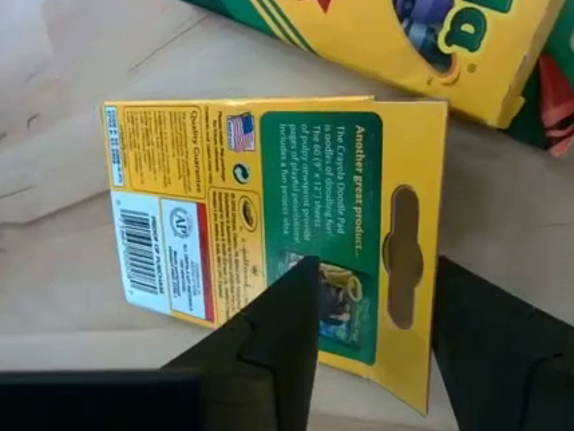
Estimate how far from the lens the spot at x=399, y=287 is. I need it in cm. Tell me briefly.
The estimated depth of the spot at x=399, y=287 from the camera is 9.8 centimeters.
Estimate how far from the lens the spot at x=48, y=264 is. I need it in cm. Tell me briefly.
The estimated depth of the spot at x=48, y=264 from the camera is 21.3 centimeters.
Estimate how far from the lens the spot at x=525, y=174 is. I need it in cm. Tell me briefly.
The estimated depth of the spot at x=525, y=174 from the camera is 8.9 centimeters.
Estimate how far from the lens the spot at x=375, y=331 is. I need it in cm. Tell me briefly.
The estimated depth of the spot at x=375, y=331 from the camera is 10.6 centimeters.
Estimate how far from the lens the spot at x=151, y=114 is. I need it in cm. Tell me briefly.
The estimated depth of the spot at x=151, y=114 from the camera is 13.6 centimeters.
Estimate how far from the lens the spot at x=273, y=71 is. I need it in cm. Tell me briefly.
The estimated depth of the spot at x=273, y=71 from the camera is 12.0 centimeters.
